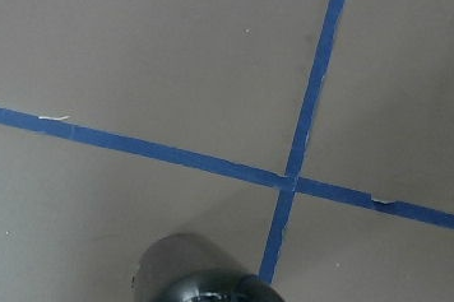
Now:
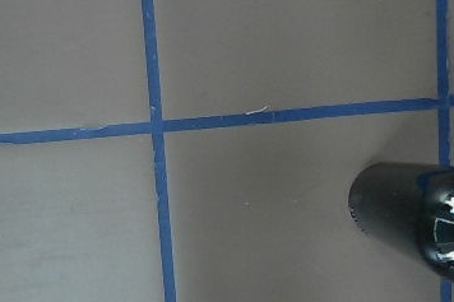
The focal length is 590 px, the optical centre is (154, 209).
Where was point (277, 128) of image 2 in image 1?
[73, 148]
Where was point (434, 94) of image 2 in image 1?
[280, 170]
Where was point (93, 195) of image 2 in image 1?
out of view
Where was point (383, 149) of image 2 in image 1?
[198, 218]
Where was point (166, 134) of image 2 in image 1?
out of view
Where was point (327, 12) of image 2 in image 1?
[177, 23]
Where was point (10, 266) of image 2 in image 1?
out of view
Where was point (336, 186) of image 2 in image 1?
[126, 246]
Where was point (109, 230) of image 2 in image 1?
out of view
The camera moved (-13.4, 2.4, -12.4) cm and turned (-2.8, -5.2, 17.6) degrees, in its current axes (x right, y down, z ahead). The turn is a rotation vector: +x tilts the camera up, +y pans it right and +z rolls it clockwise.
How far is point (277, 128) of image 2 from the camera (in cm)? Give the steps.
Match in image 1: (73, 148)
Lens distortion: small
With the camera's turn undone = (73, 148) rotated by (2.8, 5.2, -17.6) degrees = (107, 139)
Parallax in x = 107 - 277 = -170 px
Pixels from centre = 107 - 154 = -47 px
Depth = (focal length * move right - pixels from centre * move ahead) / parallax = (590 * (-13.4) - (-47) * (-12.4)) / (-170) = (-7906 - 582.8) / (-170) = -8488.8 / (-170) = 49.9 cm
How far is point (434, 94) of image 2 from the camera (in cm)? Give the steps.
Match in image 1: (280, 170)
Lens distortion: small
With the camera's turn undone = (280, 170) rotated by (2.8, 5.2, -17.6) degrees = (314, 94)
Parallax in x = 314 - 434 = -120 px
Pixels from centre = 314 - 154 = 160 px
Depth = (focal length * move right - pixels from centre * move ahead) / parallax = (590 * (-13.4) - 160 * (-12.4)) / (-120) = (-7906 - (-1984)) / (-120) = -5922 / (-120) = 49.4 cm
